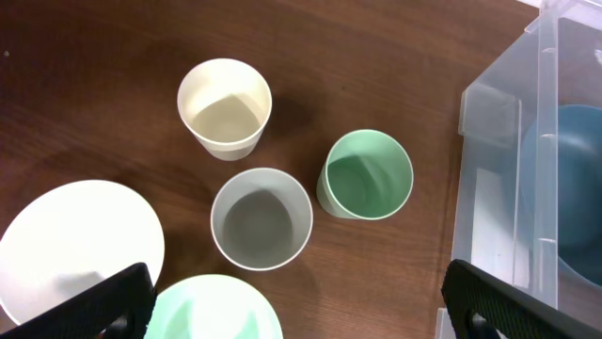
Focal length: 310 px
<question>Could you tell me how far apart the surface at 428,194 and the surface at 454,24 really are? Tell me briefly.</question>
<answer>About 0.257 m.</answer>
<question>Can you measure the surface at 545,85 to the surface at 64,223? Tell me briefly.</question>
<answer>approx 0.412 m</answer>
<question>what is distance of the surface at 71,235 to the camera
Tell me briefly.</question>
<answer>0.273 m or so.</answer>
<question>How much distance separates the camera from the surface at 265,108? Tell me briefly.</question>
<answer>The camera is 0.275 m from the surface at 265,108.</answer>
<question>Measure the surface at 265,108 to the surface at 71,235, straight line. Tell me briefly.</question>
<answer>Around 0.210 m.</answer>
